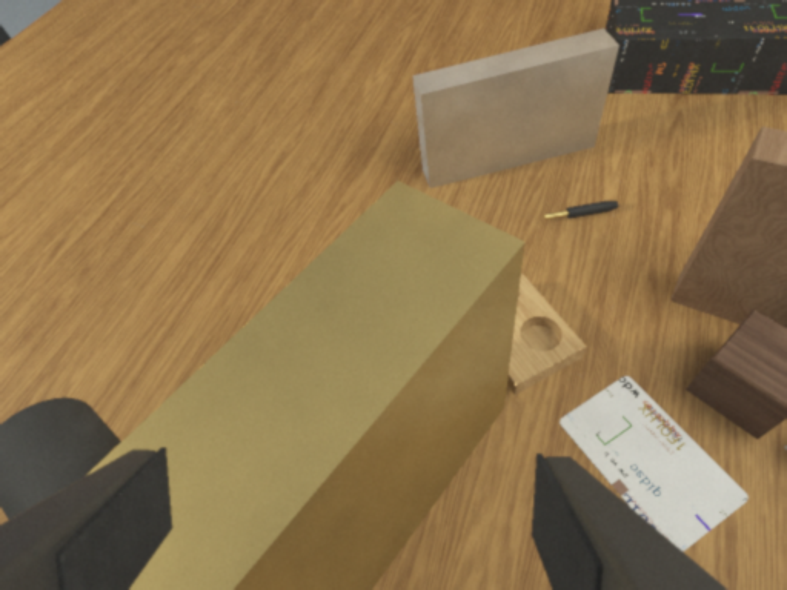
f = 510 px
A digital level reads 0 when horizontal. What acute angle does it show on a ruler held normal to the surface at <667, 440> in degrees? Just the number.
90
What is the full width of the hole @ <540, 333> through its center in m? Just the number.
0.026
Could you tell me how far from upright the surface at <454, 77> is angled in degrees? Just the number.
89
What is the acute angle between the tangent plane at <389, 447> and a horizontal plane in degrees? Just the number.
90
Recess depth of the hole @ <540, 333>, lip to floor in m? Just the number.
0.012
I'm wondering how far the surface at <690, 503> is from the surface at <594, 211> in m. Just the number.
0.207
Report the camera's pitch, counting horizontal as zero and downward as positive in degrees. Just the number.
55
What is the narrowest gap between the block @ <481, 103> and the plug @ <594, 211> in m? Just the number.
0.062
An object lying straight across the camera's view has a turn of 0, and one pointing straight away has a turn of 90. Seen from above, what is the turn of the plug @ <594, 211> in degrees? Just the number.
6
